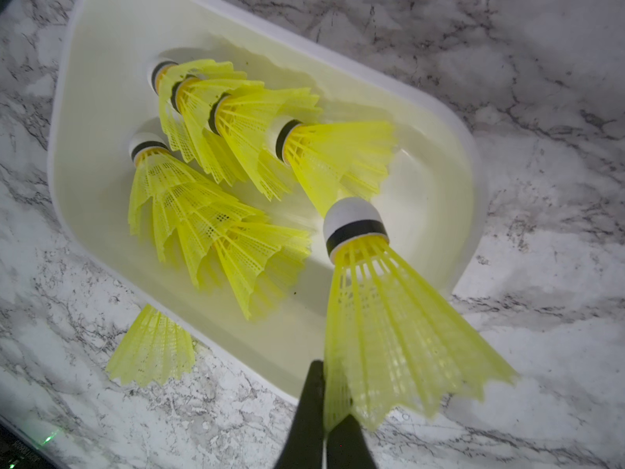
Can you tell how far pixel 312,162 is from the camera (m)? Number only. 0.149
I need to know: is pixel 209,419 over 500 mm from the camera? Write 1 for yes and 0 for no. 0
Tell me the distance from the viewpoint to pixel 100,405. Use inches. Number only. 12.4
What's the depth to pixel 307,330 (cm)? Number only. 19.5
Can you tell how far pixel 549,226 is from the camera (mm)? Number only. 152
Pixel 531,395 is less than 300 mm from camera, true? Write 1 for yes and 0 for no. 1
